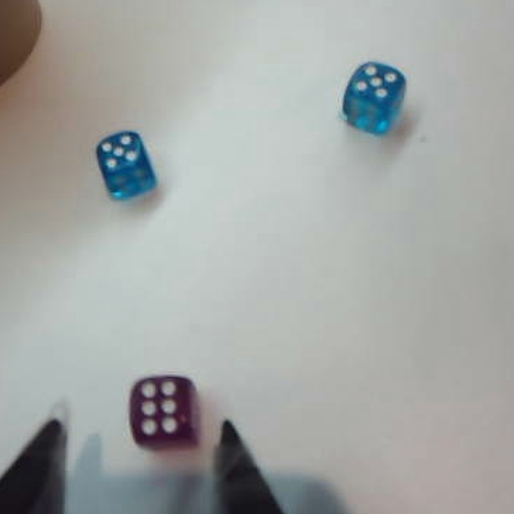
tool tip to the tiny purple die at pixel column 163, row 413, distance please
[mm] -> 26 millimetres
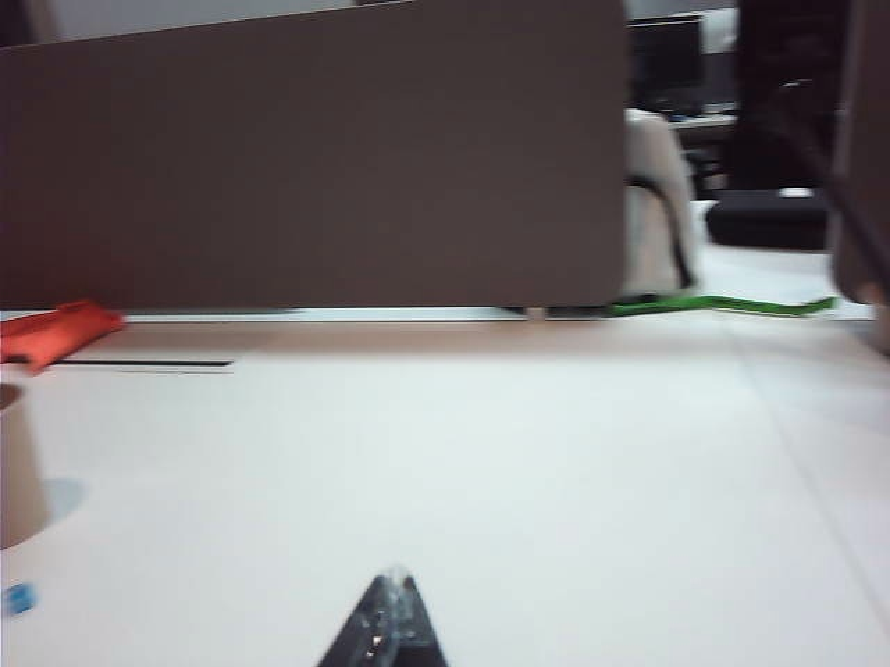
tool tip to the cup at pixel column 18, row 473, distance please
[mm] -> 421 millimetres
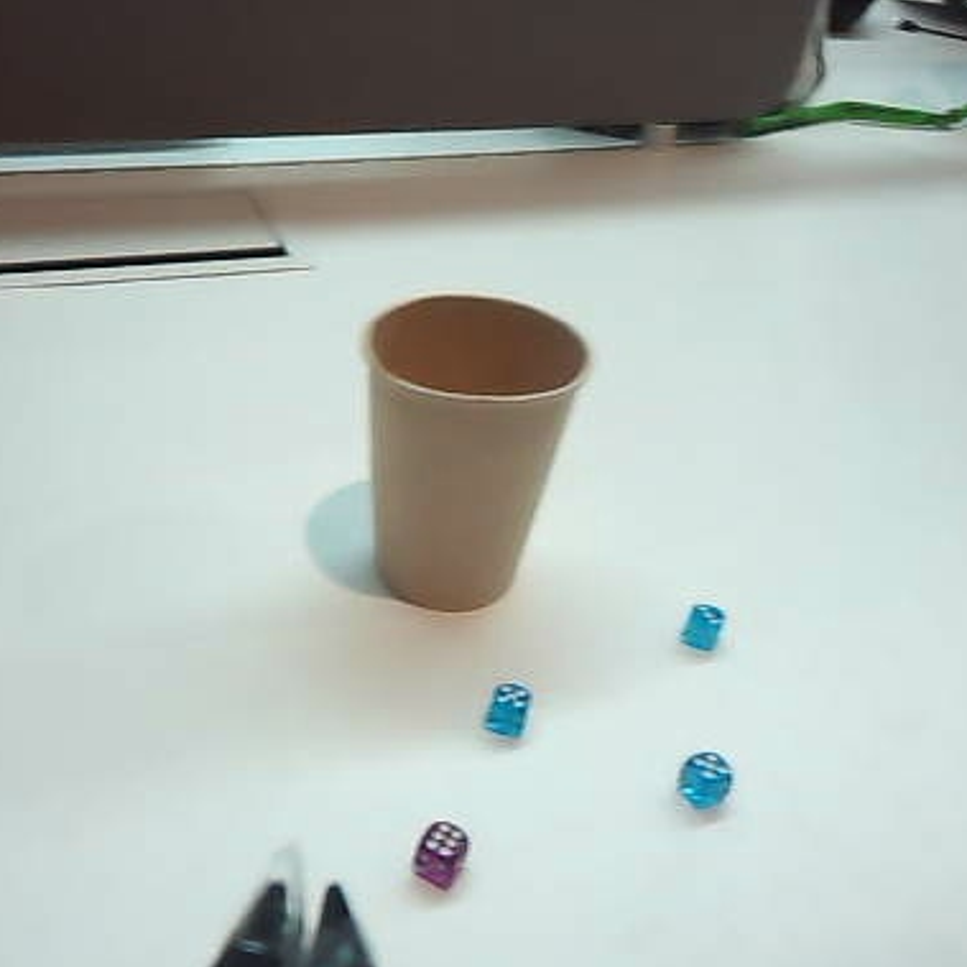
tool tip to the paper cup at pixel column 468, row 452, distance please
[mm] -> 272 millimetres
